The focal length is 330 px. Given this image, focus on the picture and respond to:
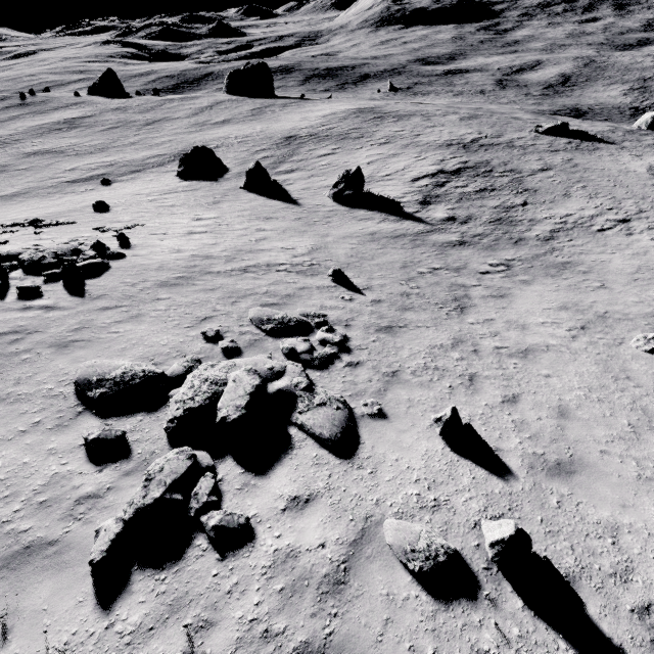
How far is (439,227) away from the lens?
66.6 ft

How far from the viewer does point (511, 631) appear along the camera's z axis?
14.4 feet

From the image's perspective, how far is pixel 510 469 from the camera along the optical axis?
21.5ft

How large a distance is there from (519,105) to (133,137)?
84631 millimetres

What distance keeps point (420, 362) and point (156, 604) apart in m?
7.69

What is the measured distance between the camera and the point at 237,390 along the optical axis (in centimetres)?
721

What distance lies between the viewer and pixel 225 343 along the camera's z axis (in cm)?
929

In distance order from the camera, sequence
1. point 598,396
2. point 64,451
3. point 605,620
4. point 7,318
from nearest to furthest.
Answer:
point 605,620 < point 64,451 < point 598,396 < point 7,318

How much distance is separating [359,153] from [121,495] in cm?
3646

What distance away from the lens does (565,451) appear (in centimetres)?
708

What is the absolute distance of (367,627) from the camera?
4.24 meters

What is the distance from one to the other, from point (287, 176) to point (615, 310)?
89.6ft

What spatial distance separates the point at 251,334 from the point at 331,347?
249 cm

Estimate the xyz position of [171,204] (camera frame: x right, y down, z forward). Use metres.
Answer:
(-12.15, -9.52, 25.50)

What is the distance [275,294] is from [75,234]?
14.2 metres

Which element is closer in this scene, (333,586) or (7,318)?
(333,586)

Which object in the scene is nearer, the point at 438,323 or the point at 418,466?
the point at 418,466

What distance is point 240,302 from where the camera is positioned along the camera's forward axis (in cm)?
1173

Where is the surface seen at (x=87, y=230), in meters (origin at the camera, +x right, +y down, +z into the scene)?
(-14.18, -5.71, 19.34)

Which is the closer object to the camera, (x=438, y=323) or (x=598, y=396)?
(x=598, y=396)

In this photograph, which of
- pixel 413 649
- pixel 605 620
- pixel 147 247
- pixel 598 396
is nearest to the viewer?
pixel 413 649

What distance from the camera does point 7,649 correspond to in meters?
3.87

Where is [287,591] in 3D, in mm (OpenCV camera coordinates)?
(-542, 3638, 4504)
